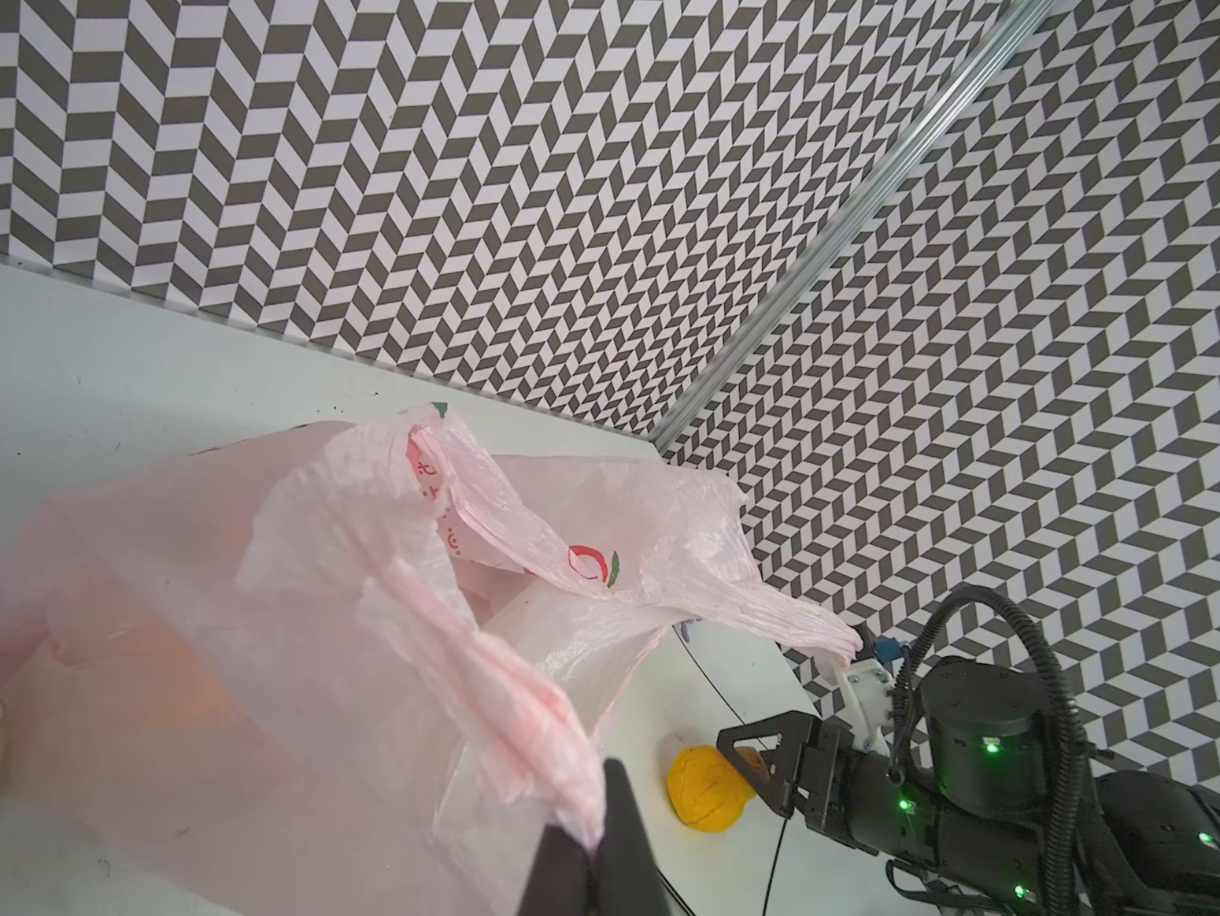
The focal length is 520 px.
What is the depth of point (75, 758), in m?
0.25
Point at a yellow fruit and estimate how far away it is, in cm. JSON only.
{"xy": [707, 789], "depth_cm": 43.9}
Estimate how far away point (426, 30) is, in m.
0.43
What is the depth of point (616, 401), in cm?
87.4
